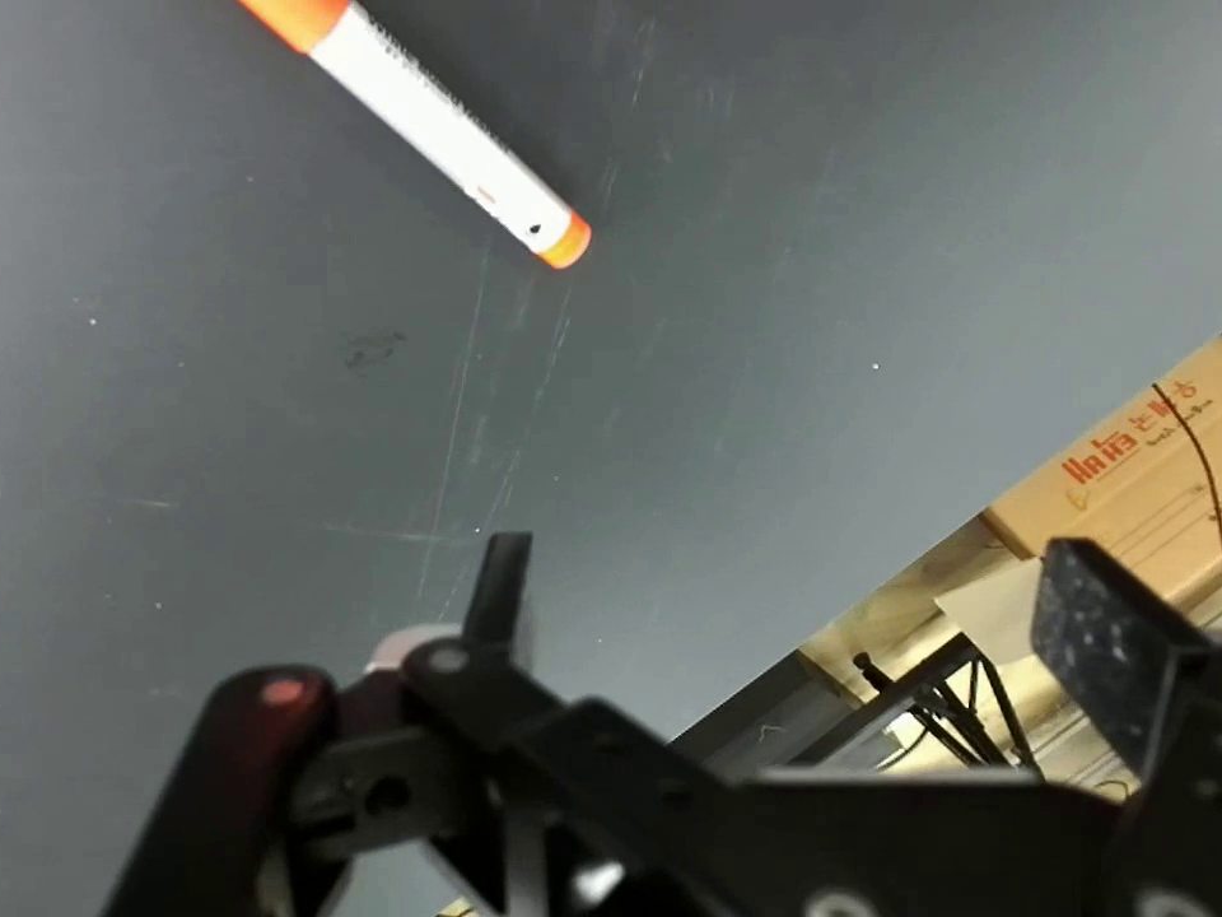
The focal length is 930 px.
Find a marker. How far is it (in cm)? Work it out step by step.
Location: (447, 134)
Edge pixels: (402, 136), (443, 88)
Apparent span = sqrt((443 - 402)^2 + (136 - 88)^2) = 63 px
Physical span ≈ 1.7 cm
Depth = focal length * physical span / apparent span = 930 * 1.7 / 63 = 25.1 cm
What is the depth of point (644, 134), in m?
0.280
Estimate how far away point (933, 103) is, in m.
0.308
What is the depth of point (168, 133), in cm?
23.7
